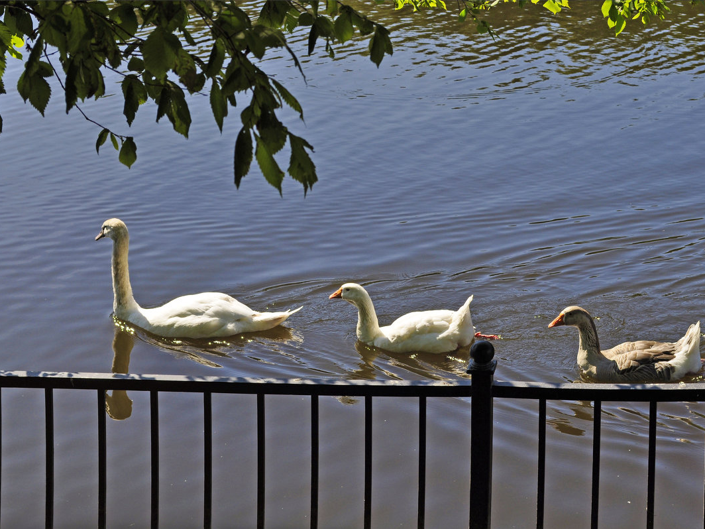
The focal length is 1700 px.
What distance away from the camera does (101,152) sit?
29.7 metres

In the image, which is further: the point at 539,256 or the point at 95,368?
the point at 539,256

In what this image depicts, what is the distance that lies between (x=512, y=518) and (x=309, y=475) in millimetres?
1732

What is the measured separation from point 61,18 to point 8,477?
7.00 meters

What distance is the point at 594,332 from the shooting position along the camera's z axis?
15422 millimetres

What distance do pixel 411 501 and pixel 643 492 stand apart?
5.09 ft

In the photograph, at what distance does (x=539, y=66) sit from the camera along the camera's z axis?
3861cm

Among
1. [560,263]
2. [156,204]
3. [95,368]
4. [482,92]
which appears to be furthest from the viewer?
[482,92]

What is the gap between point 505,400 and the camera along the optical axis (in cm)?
1433

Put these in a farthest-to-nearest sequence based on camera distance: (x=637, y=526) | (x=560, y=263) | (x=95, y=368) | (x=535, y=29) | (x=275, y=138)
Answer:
1. (x=535, y=29)
2. (x=560, y=263)
3. (x=95, y=368)
4. (x=637, y=526)
5. (x=275, y=138)

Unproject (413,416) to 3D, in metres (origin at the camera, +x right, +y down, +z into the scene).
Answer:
(0.49, 1.24, 13.85)

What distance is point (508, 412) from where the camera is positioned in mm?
13809

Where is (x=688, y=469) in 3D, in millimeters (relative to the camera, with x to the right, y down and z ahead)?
(2385, 1453, 12087)

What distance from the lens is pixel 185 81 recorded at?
6.26 m

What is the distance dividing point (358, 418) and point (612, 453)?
2348mm

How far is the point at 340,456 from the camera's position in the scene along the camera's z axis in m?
12.7

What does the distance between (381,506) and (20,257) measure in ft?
37.7

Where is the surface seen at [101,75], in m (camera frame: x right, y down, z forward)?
(-1.02, -0.77, 6.90)

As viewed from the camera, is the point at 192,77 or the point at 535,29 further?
the point at 535,29

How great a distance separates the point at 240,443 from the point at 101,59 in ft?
20.2

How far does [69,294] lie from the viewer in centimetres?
1963

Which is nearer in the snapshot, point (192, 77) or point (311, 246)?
point (192, 77)

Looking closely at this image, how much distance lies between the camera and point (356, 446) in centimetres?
1298
